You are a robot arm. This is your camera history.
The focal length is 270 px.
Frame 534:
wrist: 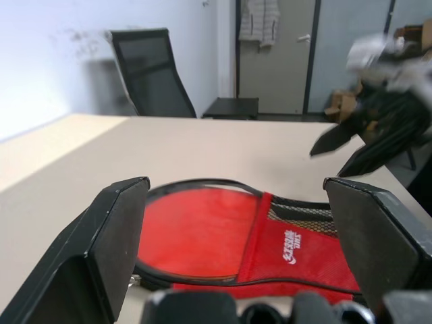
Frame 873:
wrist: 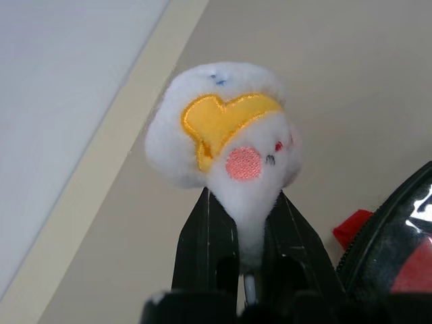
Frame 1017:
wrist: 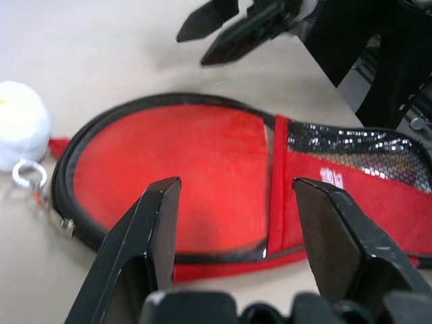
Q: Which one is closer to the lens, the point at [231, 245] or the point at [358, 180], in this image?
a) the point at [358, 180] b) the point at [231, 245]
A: b
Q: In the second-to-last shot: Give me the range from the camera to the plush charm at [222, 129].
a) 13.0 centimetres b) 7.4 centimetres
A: b
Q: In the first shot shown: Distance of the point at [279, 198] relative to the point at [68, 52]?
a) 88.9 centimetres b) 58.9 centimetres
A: a
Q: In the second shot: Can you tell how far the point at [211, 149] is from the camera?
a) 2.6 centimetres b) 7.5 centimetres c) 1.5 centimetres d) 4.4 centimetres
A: b
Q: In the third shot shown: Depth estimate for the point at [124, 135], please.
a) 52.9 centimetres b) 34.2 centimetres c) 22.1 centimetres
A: c
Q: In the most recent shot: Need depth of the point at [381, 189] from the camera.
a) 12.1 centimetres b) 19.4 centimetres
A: b
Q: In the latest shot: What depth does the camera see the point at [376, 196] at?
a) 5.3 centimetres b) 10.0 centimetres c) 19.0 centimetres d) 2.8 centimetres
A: c
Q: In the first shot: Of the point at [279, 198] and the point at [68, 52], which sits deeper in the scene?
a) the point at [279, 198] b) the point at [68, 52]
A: b
